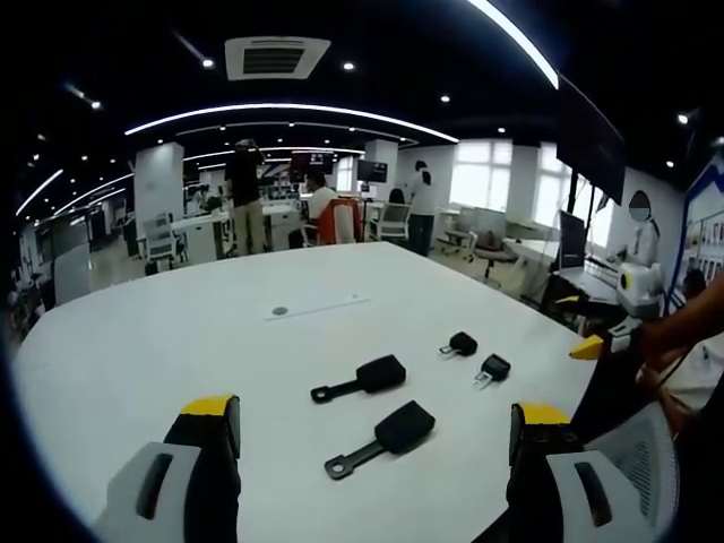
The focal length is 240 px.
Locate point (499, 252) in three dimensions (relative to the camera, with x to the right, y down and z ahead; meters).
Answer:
(1.701, -0.520, 2.850)

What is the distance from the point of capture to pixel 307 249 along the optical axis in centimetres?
114.6

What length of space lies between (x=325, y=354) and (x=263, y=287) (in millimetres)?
385

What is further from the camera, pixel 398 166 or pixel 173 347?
pixel 398 166

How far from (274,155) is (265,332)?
662.7 centimetres

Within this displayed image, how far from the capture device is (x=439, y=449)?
0.264m

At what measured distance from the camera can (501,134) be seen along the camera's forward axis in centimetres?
411.5

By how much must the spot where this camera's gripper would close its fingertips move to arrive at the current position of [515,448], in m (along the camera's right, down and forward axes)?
(0.054, 0.004, -0.047)

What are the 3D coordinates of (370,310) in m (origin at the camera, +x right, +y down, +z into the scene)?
(-0.003, 0.048, 0.615)

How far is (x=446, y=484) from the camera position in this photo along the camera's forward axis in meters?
0.214

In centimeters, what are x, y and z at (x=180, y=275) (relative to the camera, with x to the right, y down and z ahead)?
(-78.7, -6.8, 75.8)

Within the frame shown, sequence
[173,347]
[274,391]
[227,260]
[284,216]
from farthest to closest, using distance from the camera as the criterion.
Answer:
[284,216], [227,260], [173,347], [274,391]

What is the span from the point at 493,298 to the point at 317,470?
0.730 m

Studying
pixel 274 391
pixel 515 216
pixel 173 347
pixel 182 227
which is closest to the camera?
pixel 274 391

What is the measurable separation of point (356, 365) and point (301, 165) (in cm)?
560.5

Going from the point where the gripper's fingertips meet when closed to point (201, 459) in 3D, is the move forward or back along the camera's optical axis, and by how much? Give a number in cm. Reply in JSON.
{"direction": "back", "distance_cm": 6.8}

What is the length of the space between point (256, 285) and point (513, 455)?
0.778 m

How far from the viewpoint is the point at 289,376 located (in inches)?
14.97

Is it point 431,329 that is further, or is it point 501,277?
point 501,277

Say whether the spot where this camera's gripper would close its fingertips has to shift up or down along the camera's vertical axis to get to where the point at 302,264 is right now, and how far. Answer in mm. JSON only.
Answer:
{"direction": "up", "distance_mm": 170}

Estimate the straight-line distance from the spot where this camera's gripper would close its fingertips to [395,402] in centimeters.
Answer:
26.0

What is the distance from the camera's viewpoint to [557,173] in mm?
3393

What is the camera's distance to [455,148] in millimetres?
5296

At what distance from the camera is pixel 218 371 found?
0.358 m

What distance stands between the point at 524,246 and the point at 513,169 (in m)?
3.608

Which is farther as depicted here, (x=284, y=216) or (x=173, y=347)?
(x=284, y=216)

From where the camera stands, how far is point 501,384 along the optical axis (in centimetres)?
37.9
